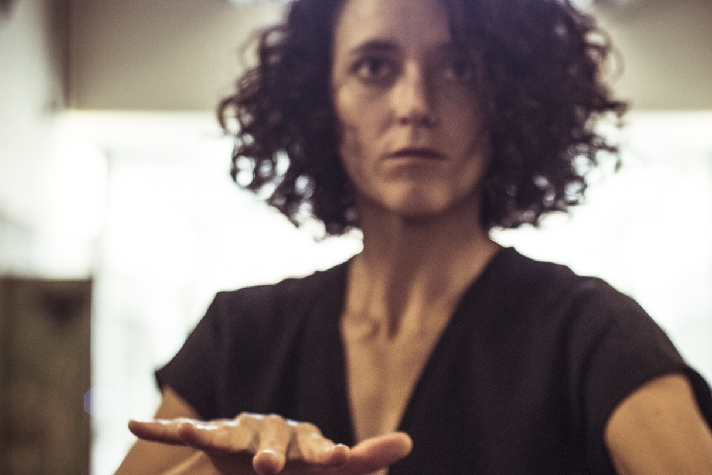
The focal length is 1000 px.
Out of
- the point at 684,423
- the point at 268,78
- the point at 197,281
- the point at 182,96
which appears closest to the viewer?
the point at 684,423

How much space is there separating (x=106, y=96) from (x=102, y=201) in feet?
3.37

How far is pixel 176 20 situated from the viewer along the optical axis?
21.8 feet

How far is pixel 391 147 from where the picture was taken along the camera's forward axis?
1.11 m

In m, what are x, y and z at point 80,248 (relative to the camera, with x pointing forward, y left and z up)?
(7.12, 1.91, -0.08)

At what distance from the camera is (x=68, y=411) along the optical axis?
4872 millimetres

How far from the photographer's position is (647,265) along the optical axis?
855cm

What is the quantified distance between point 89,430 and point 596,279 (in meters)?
4.13

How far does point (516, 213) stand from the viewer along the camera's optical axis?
4.18 feet

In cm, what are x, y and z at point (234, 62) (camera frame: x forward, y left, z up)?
(669, 79, 115)

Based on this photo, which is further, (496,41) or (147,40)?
(147,40)

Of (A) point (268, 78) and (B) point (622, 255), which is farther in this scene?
(B) point (622, 255)

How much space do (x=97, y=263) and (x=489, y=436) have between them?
6640mm

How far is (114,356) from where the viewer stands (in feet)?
25.0

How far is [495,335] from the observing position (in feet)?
3.58

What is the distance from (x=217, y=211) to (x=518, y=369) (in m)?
7.55

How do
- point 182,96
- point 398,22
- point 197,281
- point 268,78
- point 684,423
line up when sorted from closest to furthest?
point 684,423 → point 398,22 → point 268,78 → point 182,96 → point 197,281

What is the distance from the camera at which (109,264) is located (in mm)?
7441

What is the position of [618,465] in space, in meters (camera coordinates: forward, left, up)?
(0.95, -0.25, -0.22)

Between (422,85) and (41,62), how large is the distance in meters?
5.58

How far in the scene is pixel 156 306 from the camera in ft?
28.4

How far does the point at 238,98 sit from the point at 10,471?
399cm
